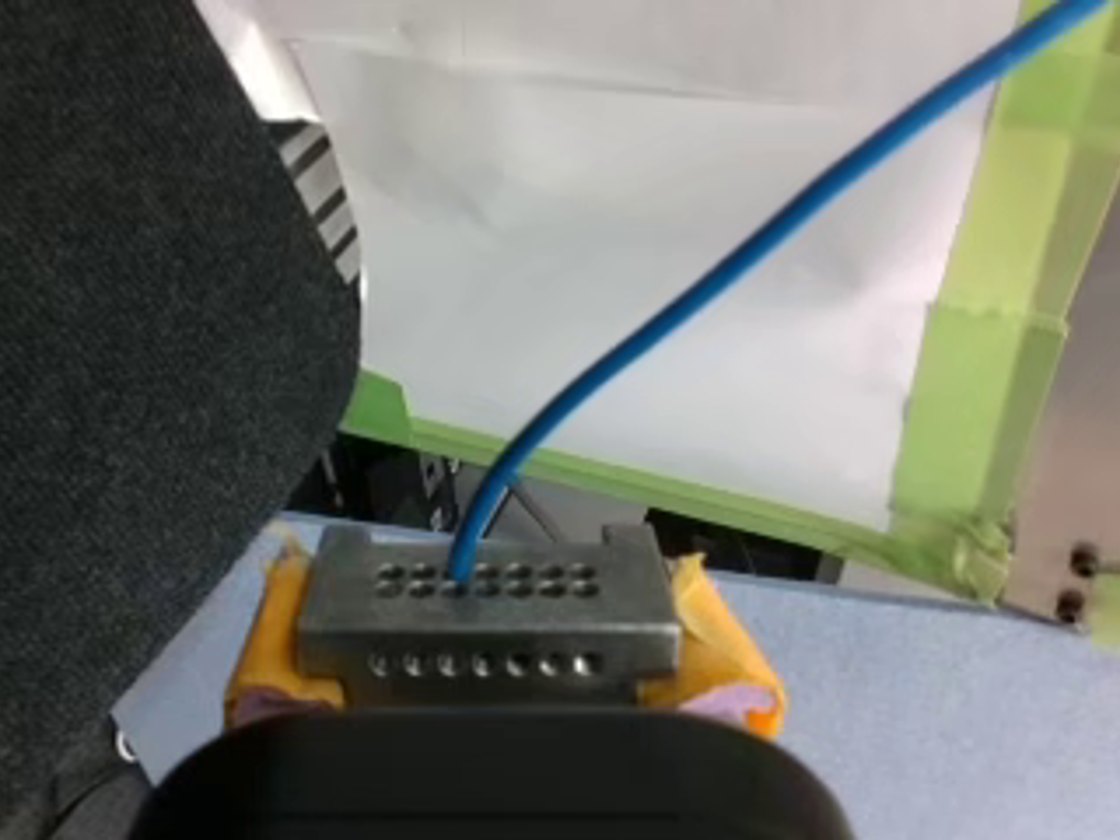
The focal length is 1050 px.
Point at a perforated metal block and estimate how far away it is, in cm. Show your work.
Location: (558, 628)
Edge pixels: (302, 618), (673, 614)
Size in pixels = √((673 - 302)² + (618 - 614)²) = 371 px
True size ≈ 4.0 cm
Depth = focal length × true size / size in pixels = 1050 × 4.0 / 371 = 11.3 cm
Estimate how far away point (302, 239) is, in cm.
50.3
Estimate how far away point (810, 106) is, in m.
0.337
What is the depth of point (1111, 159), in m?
0.303
